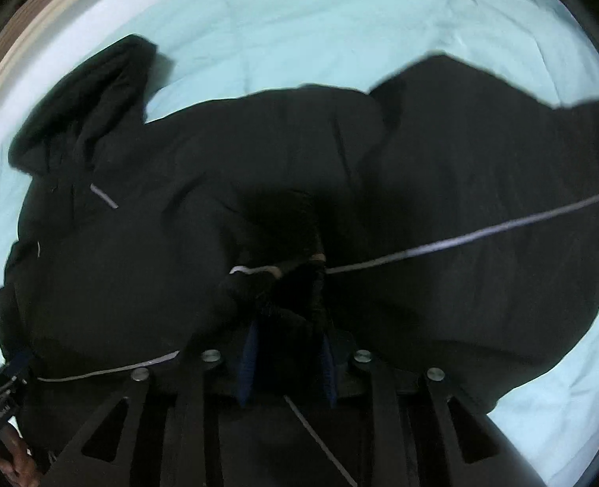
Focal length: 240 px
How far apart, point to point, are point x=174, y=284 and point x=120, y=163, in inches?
It's about 5.8 inches.
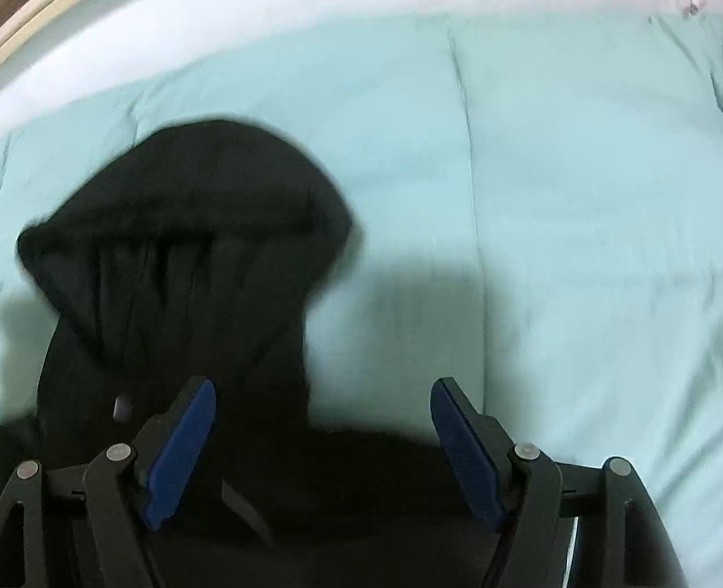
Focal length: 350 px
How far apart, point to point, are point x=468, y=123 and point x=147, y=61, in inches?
It's about 19.4 inches.
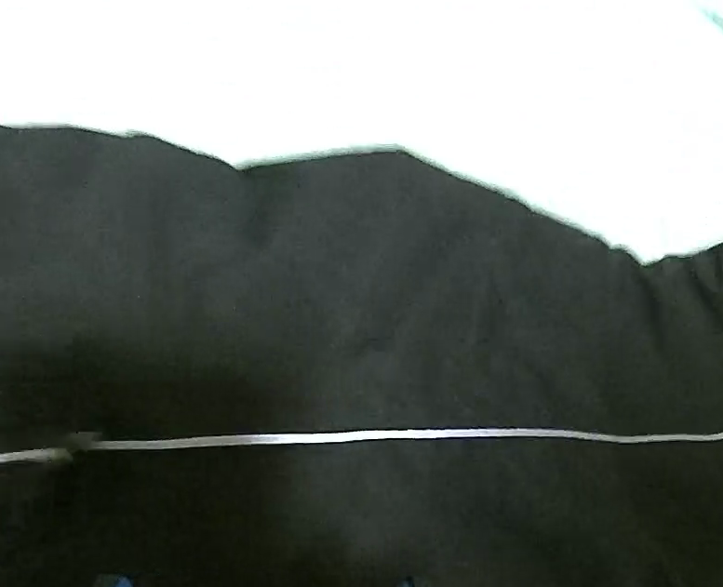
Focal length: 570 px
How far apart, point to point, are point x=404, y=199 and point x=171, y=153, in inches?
It's about 4.0 inches.
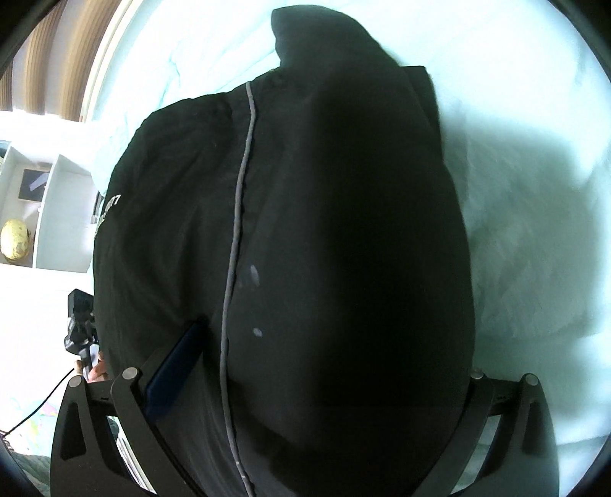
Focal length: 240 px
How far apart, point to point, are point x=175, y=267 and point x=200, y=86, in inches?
It's about 13.0 inches.
